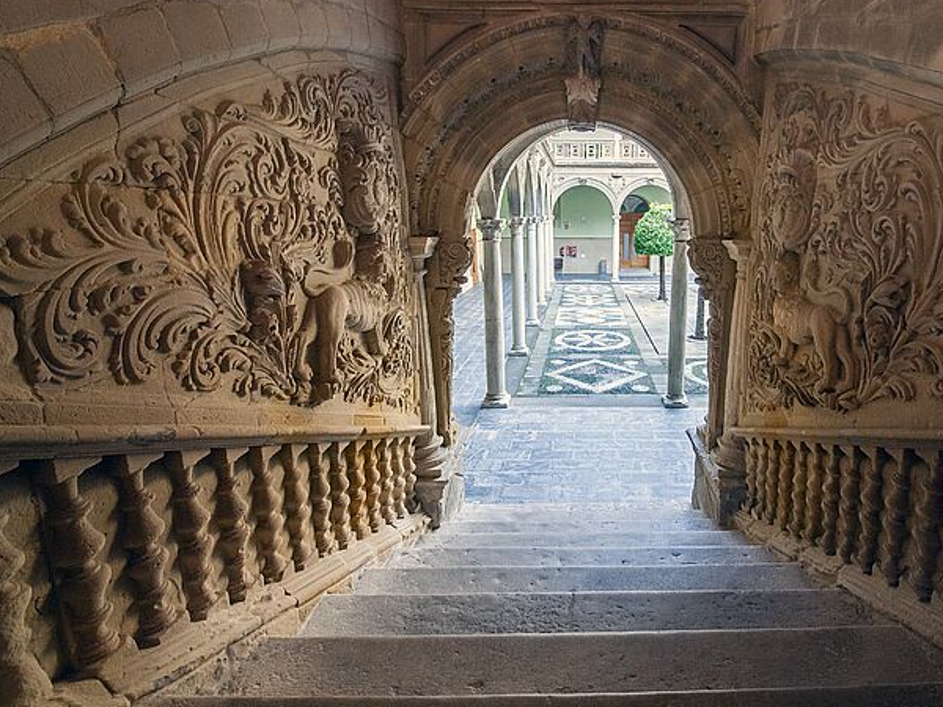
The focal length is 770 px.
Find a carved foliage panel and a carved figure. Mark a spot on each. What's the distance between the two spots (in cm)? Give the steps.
Carved foliage panel: pixel (220, 253), depth ~ 361.3 cm
Carved figure: pixel (343, 311), depth ~ 451.3 cm
Gap in the image plane ~ 35.8 cm
Depth gap = 451.3 - 361.3 = 90.0 cm
Straight-line distance = sqrt(gap in the image plane**2 + depth gap**2) = sqrt(35.8**2 + 90.0**2) = 96.9 cm
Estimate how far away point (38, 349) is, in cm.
278.4
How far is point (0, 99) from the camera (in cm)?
261.4
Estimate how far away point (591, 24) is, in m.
5.666
